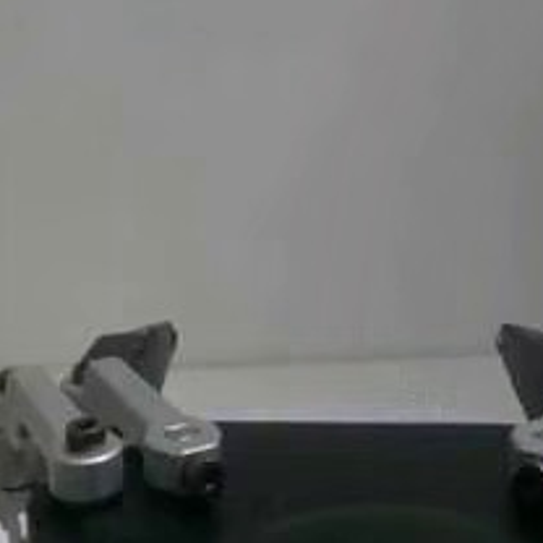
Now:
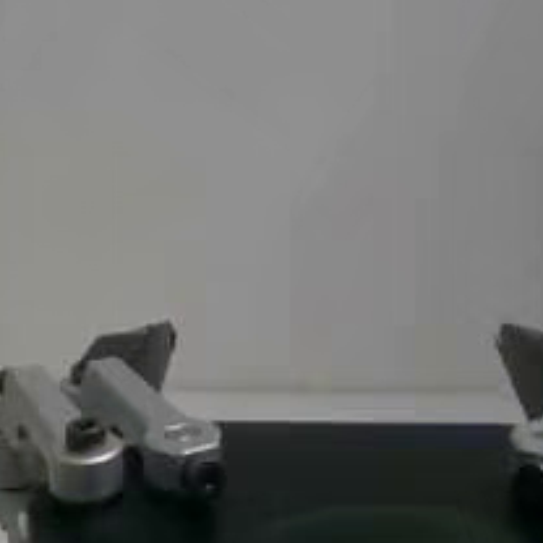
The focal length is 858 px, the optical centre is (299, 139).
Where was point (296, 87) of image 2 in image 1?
[268, 72]
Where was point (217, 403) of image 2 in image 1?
[207, 377]
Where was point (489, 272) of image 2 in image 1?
[463, 242]
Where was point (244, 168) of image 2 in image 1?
[222, 152]
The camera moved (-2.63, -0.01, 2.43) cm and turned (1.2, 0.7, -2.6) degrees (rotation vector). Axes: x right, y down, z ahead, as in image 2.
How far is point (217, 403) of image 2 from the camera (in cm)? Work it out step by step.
In image 1: (207, 377)
Lens distortion: small
Without the rotation = (207, 377) rotated by (-1.2, -0.7, 2.6) degrees = (185, 392)
Parallax in x = 185 - 217 = -32 px
Pixels from centre = 185 - 299 = -114 px
Depth = (focal length · move right - pixels from centre · move ahead) / parallax = (858 · (-2.63) - (-114) · 2.43) / (-32) = (-2256.54 - (-277.02)) / (-32) = -1979.52 / (-32) = 61.9 cm
